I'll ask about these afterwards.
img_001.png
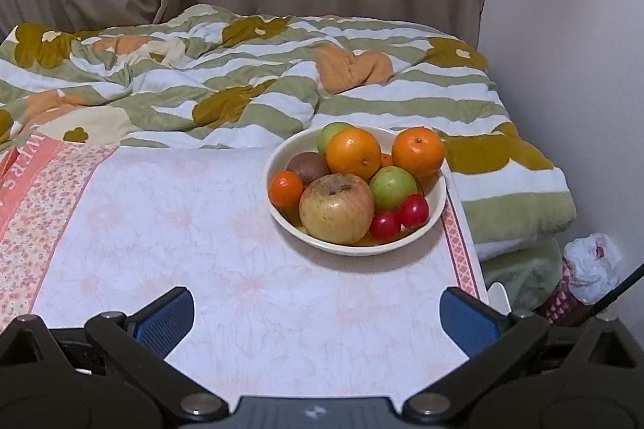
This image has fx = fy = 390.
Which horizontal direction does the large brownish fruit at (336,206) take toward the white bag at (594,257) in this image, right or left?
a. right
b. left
a.
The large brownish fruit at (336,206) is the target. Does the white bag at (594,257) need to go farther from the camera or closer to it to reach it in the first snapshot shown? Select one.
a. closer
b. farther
a.
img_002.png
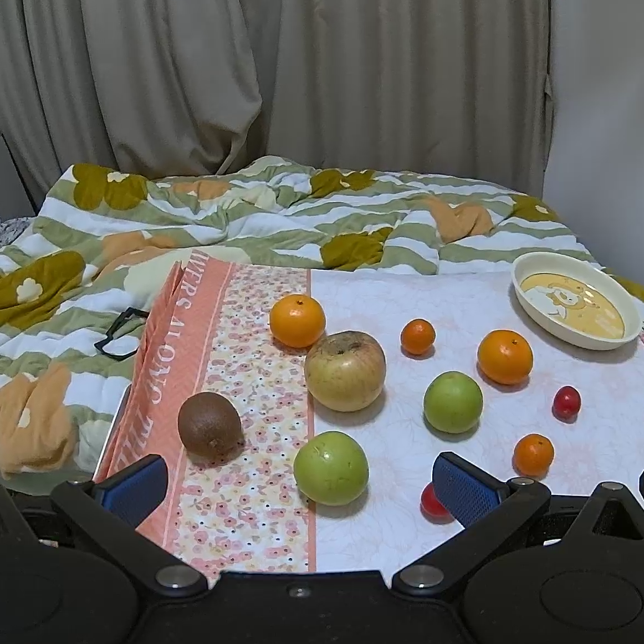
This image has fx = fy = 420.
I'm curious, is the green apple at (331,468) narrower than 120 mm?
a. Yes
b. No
a.
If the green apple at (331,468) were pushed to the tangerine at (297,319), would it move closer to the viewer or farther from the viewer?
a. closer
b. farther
b.
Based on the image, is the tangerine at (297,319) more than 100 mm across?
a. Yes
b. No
b.
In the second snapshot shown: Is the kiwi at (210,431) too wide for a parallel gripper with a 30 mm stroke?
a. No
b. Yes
b.
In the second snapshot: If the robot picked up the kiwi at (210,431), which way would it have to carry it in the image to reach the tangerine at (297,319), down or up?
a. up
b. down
a.
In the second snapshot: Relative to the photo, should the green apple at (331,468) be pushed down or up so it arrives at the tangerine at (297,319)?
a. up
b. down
a.
